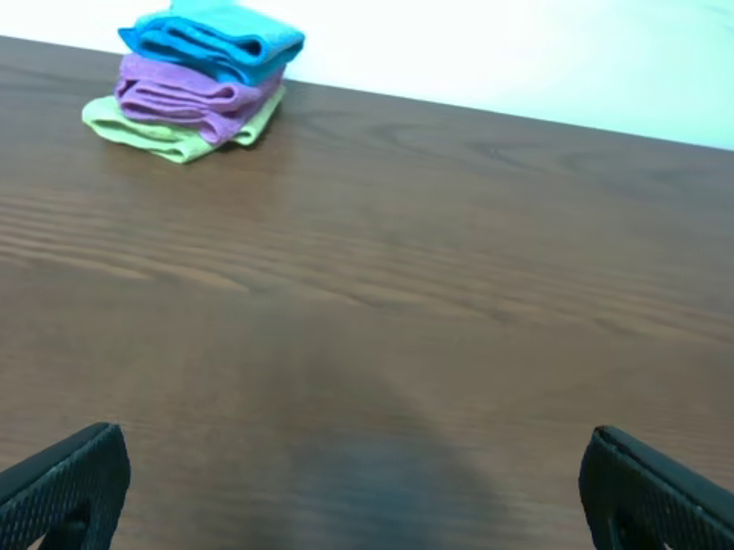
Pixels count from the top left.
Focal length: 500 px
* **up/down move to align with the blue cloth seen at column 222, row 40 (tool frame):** 6.7 centimetres up
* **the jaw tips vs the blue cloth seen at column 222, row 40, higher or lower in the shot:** lower
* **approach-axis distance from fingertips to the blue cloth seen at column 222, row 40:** 36.7 centimetres
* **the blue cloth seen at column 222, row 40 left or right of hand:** left
